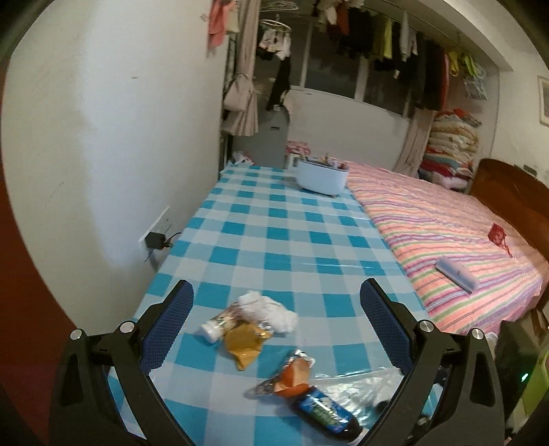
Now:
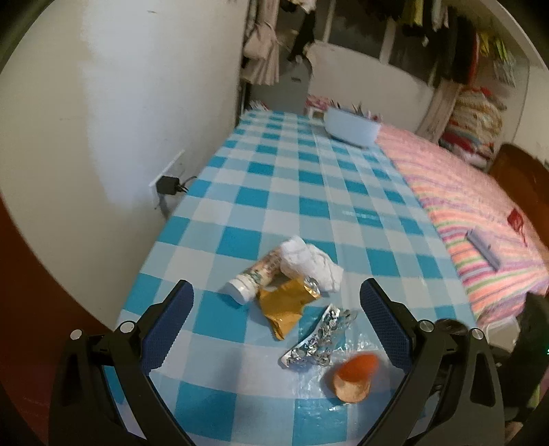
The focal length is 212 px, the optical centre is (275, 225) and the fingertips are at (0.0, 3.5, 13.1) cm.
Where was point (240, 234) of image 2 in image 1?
[212, 288]
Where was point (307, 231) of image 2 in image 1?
[269, 283]
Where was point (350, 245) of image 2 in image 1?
[308, 293]
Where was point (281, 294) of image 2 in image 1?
[242, 335]
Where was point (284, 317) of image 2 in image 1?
[245, 352]
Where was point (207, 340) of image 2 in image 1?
[185, 369]
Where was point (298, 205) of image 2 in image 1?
[263, 261]
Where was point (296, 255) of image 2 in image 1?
[251, 305]
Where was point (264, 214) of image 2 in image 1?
[233, 271]
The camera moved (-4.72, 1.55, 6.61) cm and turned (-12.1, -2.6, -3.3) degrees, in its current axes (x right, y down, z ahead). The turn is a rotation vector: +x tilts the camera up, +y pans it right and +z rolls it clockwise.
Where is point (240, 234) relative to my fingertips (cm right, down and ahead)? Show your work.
Same point in image 1: (212, 288)
Lens distortion: too large to triangulate
Depth by eye: about 30.6 cm
Right of the camera: about -5.2 cm
Down from the camera: about 1.4 cm
Offset = (right, down, depth) - fingertips = (-5.2, 1.4, 30.6) - (0.0, 3.5, 13.1) = (-5.2, -2.1, 17.5) cm
If I closed now, would that point be between the fingertips? no
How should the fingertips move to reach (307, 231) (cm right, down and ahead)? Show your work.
Same point in image 1: (269, 283)
Lens distortion: small
With the camera's turn undone = (269, 283) rotated by (12.1, 2.6, 3.3) degrees = (277, 237)
Shift in x = 277 - 307 = -30 px
Pixels from centre = 277 - 275 = 2 px
Depth = (focal length * move right - pixels from centre * move ahead) / shift = (212 * (-4.72) - 2 * 6.61) / (-30) = (-1000.64 - 13.22) / (-30) = -1013.86 / (-30) = 33.8 cm
Right of the camera = (x - centre x) * depth / focal length = (307 - 275) * 33.8 / 212 = 5.1 cm
Down from the camera = (y - centre y) * depth / focal length = (231 - 225) * 33.8 / 212 = 1.0 cm
Offset = (right, down, depth) - fingertips = (5.1, 1.0, 33.8) - (0.0, 3.5, 13.1) = (5.1, -2.5, 20.7) cm
If I closed now, would that point be between the fingertips? no
